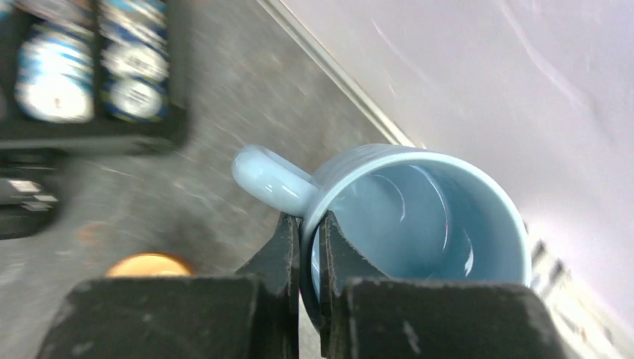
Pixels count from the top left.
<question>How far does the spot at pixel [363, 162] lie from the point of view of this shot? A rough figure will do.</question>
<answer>Close to 122 millimeters.</answer>
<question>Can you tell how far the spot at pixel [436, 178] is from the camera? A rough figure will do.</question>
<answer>Estimated at 166 millimeters.</answer>
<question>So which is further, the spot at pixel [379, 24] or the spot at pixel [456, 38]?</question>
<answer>The spot at pixel [379, 24], it's more distant.</answer>
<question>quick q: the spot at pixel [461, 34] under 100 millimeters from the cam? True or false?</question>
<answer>False</answer>
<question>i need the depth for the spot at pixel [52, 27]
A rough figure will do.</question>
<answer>About 242 millimeters.</answer>
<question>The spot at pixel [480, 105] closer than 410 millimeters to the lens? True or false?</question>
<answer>True</answer>
